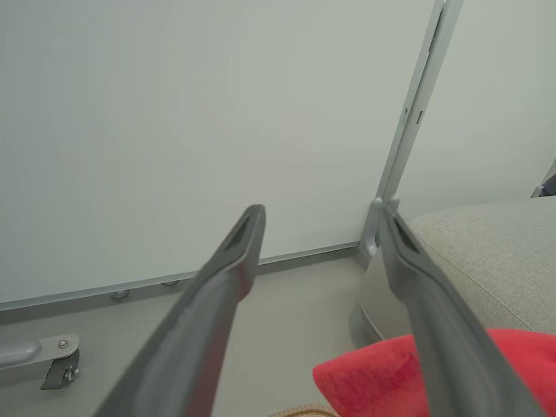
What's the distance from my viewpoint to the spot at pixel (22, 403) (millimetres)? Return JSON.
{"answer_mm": 494}

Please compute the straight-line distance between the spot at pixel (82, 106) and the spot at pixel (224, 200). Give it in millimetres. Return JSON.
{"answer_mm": 288}

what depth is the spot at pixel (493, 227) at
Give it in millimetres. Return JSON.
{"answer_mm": 475}

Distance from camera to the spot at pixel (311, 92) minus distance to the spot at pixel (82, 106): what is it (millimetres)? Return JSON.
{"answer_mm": 119}

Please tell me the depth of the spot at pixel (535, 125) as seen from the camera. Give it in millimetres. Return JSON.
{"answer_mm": 902}

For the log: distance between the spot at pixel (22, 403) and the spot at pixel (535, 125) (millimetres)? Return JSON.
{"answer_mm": 1563}

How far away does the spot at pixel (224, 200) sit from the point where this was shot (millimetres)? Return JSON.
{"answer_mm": 624}

